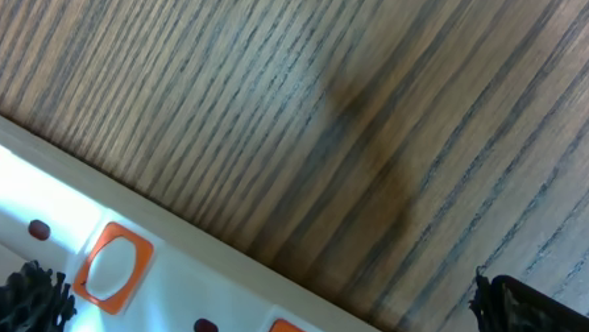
Estimate how far from the lens the surface at (154, 94) is. Measure in mm.
134 mm
Camera distance of the surface at (461, 243)? Measure in mm.
129 mm
how far away is the surface at (363, 166) from the camera in this shot
Measure in mm.
129 mm
how far the surface at (223, 240) from the surface at (298, 112)
Measure in mm.
48 mm
If I'm looking through this camera, how far away is the surface at (131, 202)? Measure in mm.
131 mm
Between the surface at (154, 94) and the surface at (363, 166), how far is it? Measure in mm.
69 mm
What's the straight distance from the surface at (131, 202) over to the surface at (461, 243)? Measure in mm.
100 mm
